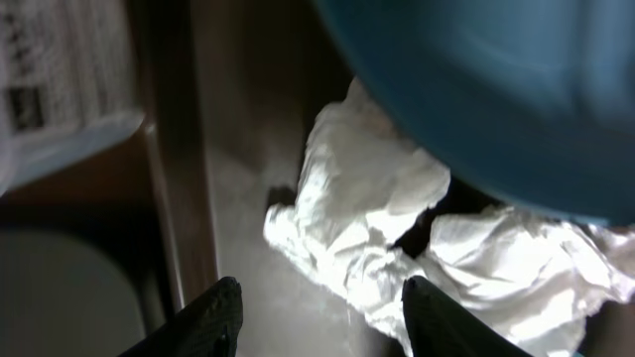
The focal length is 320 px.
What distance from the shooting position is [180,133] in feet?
0.399

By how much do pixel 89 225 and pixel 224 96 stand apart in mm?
80

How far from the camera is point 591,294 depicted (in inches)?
3.84

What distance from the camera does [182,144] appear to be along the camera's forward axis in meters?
0.123

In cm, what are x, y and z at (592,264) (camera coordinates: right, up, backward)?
(7.9, -2.5, -9.3)

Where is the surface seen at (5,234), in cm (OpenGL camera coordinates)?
(-13.4, -2.4, -13.6)

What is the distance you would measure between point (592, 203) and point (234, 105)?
0.393 ft

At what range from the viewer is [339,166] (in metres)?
0.109

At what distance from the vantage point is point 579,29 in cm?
11.4

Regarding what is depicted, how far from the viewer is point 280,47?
118mm

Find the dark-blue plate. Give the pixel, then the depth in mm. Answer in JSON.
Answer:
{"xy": [496, 89], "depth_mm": 119}

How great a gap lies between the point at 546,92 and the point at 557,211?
5.8cm

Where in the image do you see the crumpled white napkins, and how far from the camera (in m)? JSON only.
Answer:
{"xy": [362, 202], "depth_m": 0.110}

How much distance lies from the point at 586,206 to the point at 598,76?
6.1cm

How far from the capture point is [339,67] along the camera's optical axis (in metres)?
0.120

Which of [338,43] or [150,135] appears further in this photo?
[150,135]

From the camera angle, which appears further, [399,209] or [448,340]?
[399,209]

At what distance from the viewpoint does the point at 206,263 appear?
0.141 m

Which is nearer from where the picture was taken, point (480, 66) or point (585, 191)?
point (585, 191)
